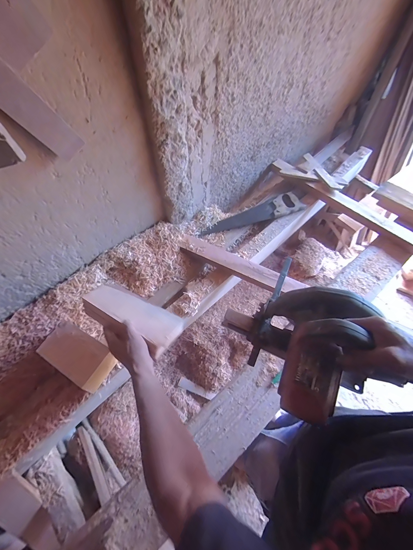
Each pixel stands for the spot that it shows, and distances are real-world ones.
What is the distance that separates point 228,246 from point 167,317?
0.454m

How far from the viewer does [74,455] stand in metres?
0.805

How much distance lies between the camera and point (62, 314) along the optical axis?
2.291ft

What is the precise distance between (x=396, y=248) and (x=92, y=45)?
1137mm

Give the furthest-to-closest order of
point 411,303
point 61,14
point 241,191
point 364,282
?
point 411,303 → point 241,191 → point 364,282 → point 61,14

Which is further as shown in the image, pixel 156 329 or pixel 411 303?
pixel 411 303

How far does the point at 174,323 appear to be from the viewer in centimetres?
55.8

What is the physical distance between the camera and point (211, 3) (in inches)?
19.06

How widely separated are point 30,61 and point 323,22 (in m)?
0.913

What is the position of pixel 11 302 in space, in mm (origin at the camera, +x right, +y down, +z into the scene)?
(-579, 81, 662)

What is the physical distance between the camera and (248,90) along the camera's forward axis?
711 millimetres

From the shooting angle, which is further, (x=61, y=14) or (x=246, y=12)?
(x=246, y=12)

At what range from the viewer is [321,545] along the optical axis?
6.92 inches

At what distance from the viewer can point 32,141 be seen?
450mm

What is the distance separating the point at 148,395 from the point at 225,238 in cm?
65.4

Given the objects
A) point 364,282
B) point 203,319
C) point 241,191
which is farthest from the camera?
point 203,319

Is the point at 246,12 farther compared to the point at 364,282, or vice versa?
the point at 364,282

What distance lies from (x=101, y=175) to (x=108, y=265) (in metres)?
0.290

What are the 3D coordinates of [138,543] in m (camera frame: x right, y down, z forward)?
(-0.149, 0.585, 0.486)

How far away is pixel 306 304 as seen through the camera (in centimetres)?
44.0

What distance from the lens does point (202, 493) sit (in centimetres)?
28.2

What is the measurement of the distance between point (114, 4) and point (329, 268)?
165.0 cm

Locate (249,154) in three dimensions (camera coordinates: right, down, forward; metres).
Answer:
(0.182, -0.508, 0.937)
